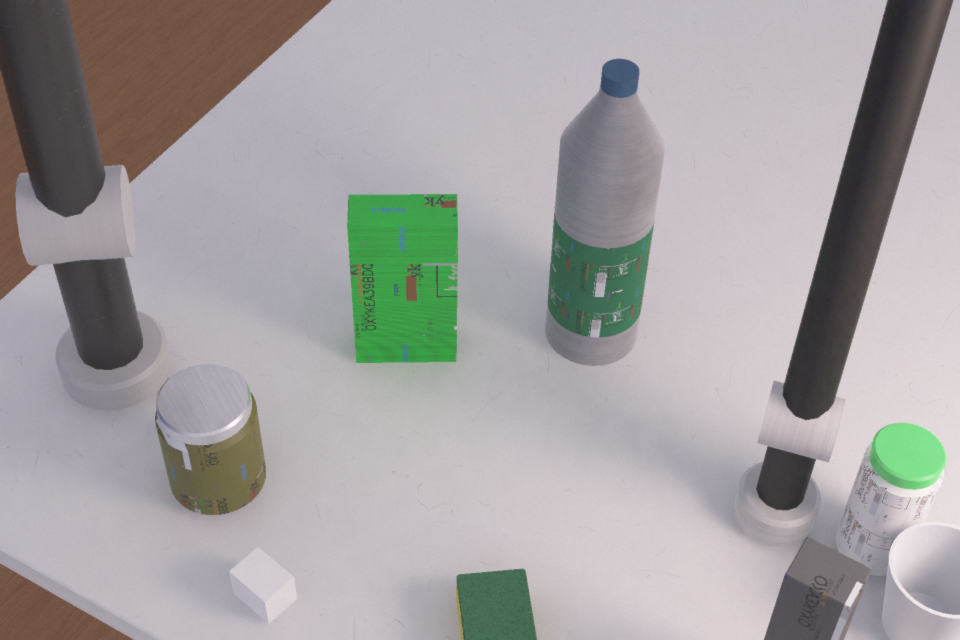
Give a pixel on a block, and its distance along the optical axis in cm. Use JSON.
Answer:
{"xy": [263, 585], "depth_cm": 114.9}

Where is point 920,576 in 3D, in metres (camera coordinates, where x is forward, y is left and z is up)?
(1.178, -0.358, -0.209)

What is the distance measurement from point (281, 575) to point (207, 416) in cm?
14.0

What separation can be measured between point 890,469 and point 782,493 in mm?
107

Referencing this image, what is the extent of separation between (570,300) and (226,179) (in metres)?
0.429

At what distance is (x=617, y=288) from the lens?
127.9cm

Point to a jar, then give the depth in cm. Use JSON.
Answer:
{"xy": [210, 439], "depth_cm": 115.6}

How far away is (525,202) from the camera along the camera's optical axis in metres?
1.502

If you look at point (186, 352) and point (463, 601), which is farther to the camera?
point (186, 352)

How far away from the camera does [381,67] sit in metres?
1.649

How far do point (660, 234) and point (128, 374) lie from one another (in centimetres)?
54.7

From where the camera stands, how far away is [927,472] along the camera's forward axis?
1.108 m

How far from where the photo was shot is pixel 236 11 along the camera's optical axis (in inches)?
126.16

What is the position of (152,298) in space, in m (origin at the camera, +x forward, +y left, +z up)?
(1.401, 0.317, 0.021)

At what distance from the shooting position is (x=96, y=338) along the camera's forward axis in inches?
49.70

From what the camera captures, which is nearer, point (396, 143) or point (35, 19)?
point (35, 19)

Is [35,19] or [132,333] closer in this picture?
[35,19]

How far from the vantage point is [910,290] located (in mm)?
1428

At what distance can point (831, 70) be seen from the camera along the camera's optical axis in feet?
5.449
